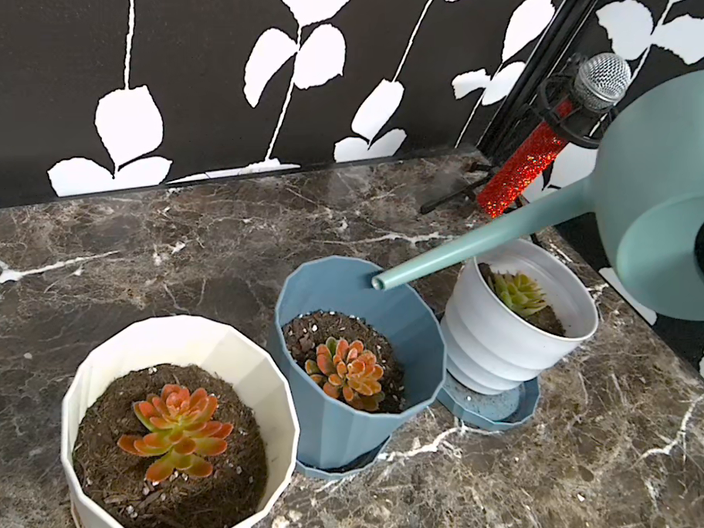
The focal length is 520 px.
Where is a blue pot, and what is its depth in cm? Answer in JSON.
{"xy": [330, 282], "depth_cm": 44.2}
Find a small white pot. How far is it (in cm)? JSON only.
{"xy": [165, 340], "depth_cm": 35.4}
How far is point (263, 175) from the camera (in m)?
0.716
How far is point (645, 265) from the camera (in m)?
0.320
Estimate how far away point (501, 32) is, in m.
0.775
